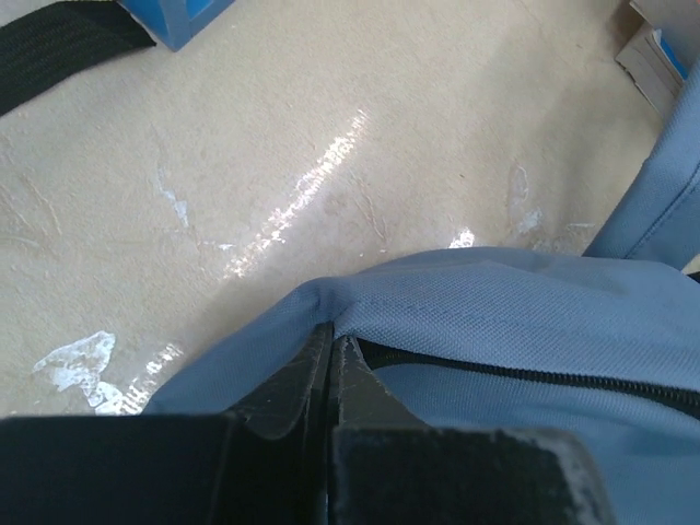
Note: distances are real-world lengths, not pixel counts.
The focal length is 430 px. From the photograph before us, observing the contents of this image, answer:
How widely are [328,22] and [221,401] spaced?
0.20 meters

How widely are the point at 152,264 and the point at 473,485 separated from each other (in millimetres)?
198

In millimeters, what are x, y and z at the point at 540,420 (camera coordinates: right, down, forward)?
(72, 61, 167)

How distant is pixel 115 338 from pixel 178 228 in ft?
0.19

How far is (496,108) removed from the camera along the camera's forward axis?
0.834 ft

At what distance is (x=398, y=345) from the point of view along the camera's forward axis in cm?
13.6

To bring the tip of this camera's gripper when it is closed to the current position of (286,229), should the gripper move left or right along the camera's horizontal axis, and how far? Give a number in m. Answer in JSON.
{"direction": "left", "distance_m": 0.028}

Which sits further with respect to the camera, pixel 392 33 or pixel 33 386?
pixel 392 33

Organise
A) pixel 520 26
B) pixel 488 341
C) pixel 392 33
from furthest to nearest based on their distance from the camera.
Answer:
pixel 520 26
pixel 392 33
pixel 488 341

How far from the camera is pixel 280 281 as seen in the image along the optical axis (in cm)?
21.3

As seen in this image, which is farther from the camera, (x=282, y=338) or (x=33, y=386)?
(x=33, y=386)

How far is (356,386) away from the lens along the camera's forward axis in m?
0.09

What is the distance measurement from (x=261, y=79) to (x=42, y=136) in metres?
0.10

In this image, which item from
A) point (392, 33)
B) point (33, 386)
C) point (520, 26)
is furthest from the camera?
point (520, 26)

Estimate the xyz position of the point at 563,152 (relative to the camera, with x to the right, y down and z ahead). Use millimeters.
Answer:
(130, -71, 265)

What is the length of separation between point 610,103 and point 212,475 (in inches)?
12.89

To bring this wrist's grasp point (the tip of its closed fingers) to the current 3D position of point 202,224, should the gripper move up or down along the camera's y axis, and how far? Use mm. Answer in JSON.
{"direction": "up", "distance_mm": 44}

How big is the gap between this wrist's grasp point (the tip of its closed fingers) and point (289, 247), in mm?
79

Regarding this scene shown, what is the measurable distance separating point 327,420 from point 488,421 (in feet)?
0.37

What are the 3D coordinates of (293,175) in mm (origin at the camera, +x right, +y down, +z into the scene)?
(-33, -46, 218)

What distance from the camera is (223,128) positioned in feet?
0.69

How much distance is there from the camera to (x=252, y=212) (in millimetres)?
212

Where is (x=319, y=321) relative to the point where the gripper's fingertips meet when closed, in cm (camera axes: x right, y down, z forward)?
(-0.5, -0.5, -0.1)

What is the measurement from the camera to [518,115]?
258 millimetres

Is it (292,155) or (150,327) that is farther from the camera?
(292,155)

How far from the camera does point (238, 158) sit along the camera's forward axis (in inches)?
8.34

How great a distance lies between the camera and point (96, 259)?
19.1cm
